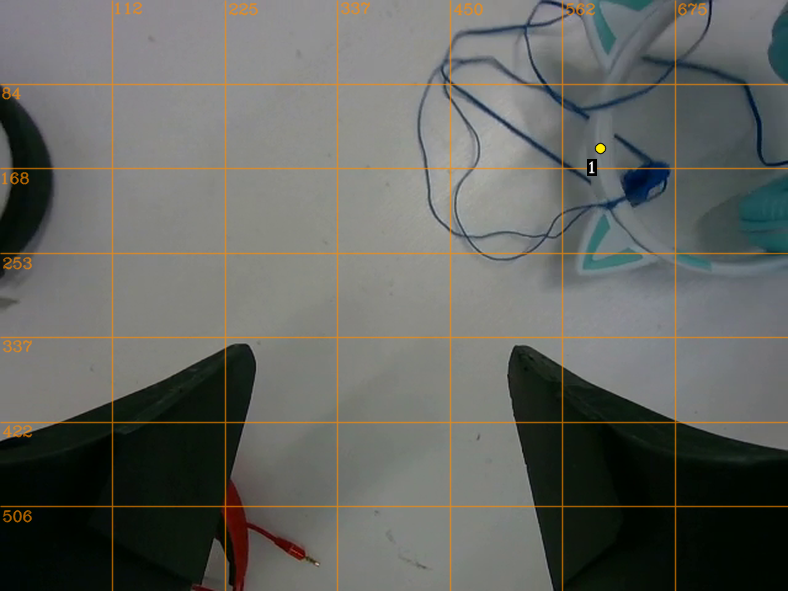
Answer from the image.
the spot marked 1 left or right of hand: Right
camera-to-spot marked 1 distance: 30 centimetres
